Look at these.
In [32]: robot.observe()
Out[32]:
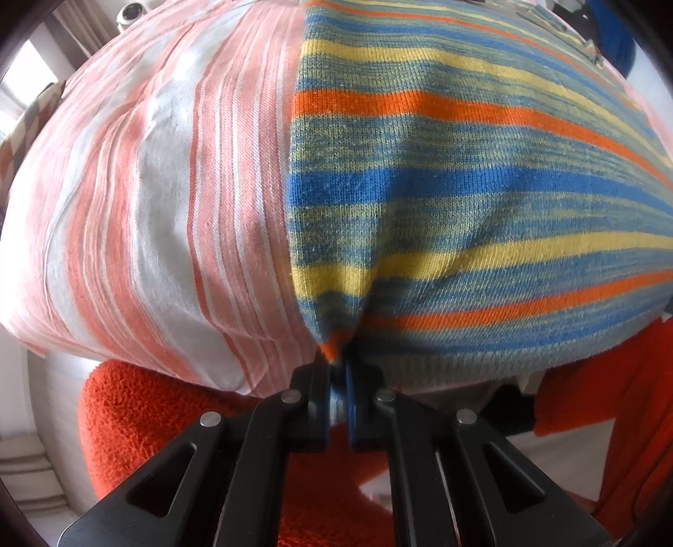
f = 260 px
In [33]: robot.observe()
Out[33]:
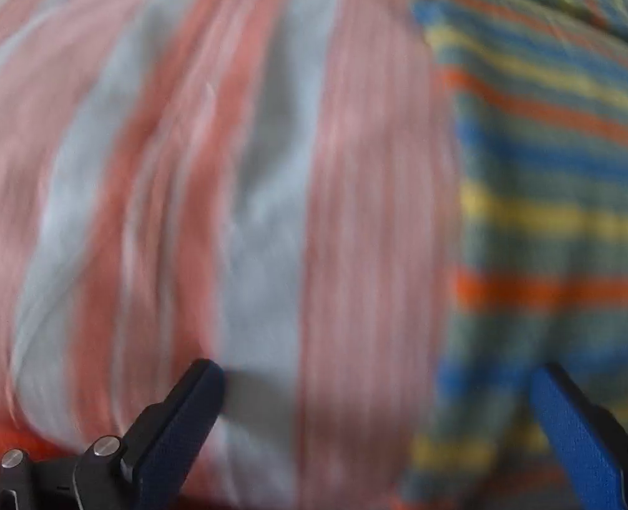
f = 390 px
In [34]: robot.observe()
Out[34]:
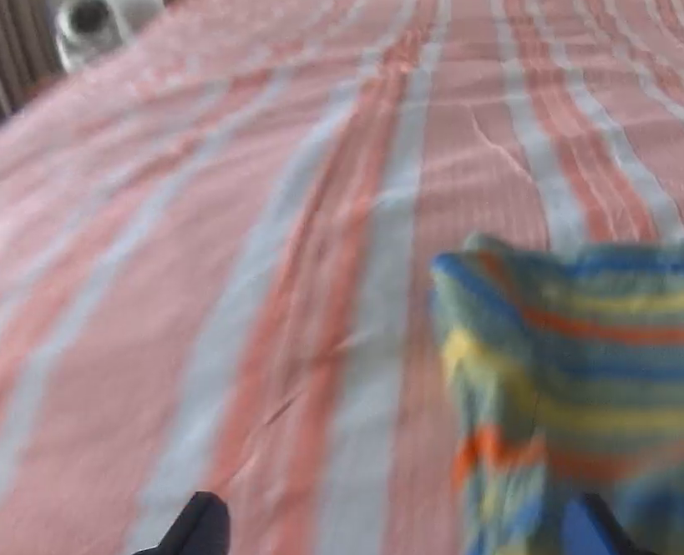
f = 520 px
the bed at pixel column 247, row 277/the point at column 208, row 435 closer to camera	point at column 208, row 435
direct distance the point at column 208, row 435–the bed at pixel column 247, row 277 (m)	0.107
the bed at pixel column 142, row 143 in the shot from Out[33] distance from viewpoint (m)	0.117
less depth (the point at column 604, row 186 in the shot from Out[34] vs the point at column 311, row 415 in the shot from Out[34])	point at column 311, row 415 in the shot from Out[34]
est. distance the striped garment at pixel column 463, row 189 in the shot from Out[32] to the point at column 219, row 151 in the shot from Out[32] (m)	0.081
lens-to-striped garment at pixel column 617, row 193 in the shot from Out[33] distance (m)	0.114
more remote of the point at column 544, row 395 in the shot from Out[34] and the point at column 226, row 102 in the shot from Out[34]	point at column 226, row 102 in the shot from Out[34]
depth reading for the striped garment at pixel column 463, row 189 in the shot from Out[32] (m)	0.068
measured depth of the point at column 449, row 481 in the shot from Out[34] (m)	0.183
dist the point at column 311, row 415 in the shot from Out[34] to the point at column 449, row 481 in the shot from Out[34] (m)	0.067
